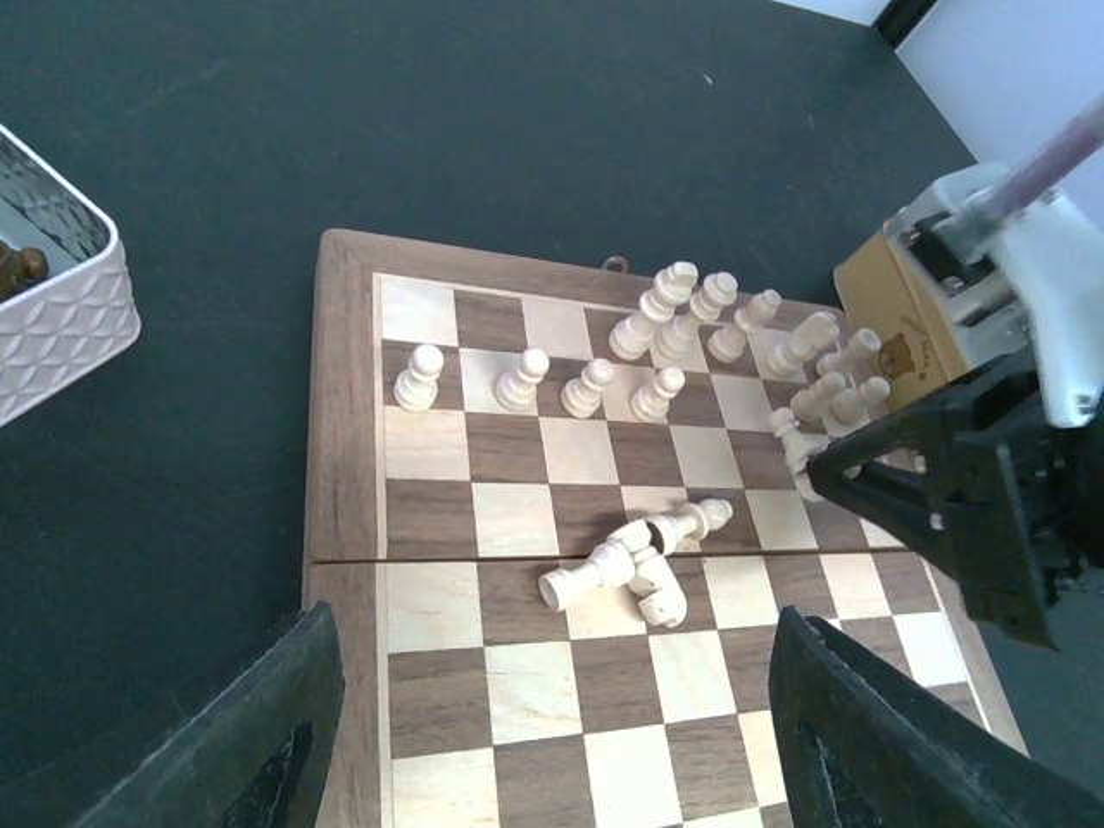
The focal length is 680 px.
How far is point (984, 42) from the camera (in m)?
0.682
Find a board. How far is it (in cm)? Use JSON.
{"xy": [501, 708], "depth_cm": 21.2}
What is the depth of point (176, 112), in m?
0.309
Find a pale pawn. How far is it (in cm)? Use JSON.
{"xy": [727, 344], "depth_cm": 32.2}
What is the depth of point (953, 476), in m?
0.194
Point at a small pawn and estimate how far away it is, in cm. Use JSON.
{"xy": [416, 387], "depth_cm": 24.4}
